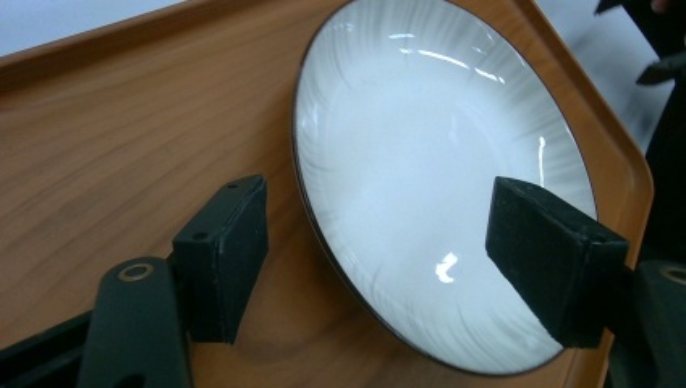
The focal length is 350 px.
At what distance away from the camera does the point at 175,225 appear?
123 millimetres

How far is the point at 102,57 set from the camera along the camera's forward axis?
123mm

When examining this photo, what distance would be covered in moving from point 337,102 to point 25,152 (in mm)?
113

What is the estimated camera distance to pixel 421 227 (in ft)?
0.56

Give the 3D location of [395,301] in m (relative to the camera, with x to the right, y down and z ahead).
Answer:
(0.023, 0.047, 0.150)

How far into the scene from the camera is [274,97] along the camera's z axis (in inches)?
6.11

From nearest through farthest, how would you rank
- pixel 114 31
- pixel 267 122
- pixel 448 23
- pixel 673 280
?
pixel 673 280 → pixel 114 31 → pixel 267 122 → pixel 448 23

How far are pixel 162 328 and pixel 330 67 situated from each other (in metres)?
0.13

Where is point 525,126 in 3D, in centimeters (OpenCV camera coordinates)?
(11.1, -4.0, 21.1)

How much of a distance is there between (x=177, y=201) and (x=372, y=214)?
81mm

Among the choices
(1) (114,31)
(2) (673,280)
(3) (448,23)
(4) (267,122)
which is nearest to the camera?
(2) (673,280)

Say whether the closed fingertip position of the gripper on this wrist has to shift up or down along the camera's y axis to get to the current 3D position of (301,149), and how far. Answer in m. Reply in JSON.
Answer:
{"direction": "up", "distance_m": 0.024}

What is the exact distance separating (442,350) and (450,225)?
0.07 m

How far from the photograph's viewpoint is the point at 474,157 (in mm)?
201

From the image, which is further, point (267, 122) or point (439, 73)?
point (439, 73)

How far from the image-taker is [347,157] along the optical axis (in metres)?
0.16

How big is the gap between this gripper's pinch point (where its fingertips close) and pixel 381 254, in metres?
0.05

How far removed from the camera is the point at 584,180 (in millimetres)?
199

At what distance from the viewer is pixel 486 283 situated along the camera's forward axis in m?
0.18

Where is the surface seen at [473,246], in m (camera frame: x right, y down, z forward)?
(0.069, 0.028, 0.183)

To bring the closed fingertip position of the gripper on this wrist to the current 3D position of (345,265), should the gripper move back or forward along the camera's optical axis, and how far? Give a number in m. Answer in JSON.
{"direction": "forward", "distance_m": 0.030}

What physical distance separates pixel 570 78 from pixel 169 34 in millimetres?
301

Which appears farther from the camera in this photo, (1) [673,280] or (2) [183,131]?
(2) [183,131]

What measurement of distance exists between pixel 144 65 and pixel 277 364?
0.12 meters

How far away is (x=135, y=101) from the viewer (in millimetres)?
128

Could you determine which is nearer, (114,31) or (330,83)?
(114,31)

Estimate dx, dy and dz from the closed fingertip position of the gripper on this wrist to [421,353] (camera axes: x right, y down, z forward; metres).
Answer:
(0.017, 0.048, 0.007)
